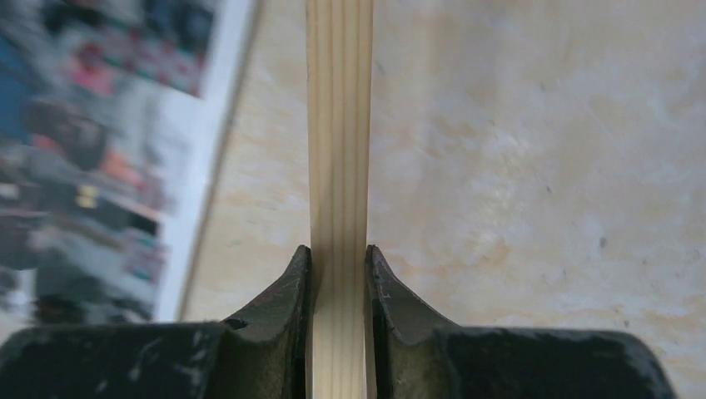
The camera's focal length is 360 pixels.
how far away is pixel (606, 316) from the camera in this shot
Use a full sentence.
The z-distance from the camera to pixel (606, 316) is 21.3 cm.

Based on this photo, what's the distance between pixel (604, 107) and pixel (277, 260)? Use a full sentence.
From pixel (604, 107) to pixel (277, 260) it is 20.5 cm.

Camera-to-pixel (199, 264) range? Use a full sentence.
The camera is separated from pixel (199, 264) by 25.0 cm.

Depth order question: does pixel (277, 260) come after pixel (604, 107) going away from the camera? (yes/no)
Yes.

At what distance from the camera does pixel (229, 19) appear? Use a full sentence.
The z-distance from the camera to pixel (229, 19) is 19.3 cm.

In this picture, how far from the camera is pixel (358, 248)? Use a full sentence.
Pixel (358, 248) has a depth from the camera of 12.0 cm.

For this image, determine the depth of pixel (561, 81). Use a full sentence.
From the viewpoint of this photo, pixel (561, 81) is 17.9 cm away.

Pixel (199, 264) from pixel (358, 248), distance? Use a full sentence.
In the real scene, pixel (199, 264) and pixel (358, 248) are separated by 17.2 cm, point to point.

